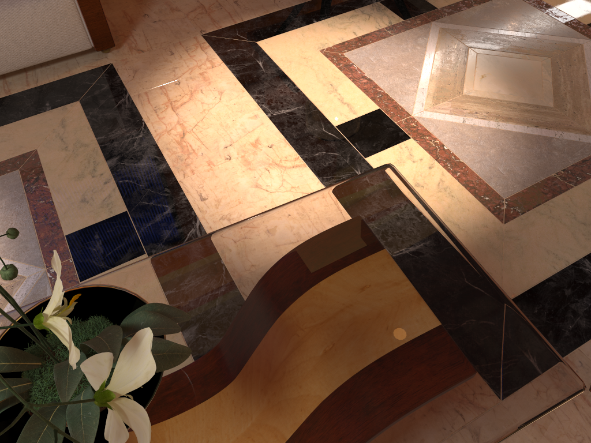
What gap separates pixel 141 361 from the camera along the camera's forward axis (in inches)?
25.6

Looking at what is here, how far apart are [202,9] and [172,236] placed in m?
1.66

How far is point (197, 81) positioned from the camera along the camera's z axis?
8.36 feet

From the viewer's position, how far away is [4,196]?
2083 millimetres

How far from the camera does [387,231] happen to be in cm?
129

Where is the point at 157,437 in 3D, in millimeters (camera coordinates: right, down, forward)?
(-266, 456, 987)

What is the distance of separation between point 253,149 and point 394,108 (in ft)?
2.25

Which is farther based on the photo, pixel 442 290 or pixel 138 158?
pixel 138 158

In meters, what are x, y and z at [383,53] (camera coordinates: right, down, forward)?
(0.46, -0.77, 2.65)

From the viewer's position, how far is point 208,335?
1.12m

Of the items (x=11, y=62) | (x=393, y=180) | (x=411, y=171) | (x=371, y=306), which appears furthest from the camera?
(x=11, y=62)

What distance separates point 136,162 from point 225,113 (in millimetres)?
472

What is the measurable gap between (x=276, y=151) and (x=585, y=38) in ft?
5.87

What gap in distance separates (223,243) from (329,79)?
1465 millimetres

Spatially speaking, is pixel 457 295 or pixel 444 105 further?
pixel 444 105

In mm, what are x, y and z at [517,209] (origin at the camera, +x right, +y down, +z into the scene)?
(848, 33, 1948)

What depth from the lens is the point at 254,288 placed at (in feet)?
3.92

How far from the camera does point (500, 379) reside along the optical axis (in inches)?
40.8

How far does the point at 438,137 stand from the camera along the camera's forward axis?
222cm

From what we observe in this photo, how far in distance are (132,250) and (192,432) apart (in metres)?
1.02

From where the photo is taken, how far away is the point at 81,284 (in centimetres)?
122

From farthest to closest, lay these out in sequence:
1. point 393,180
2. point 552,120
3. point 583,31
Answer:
point 583,31
point 552,120
point 393,180

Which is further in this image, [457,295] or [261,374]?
[457,295]
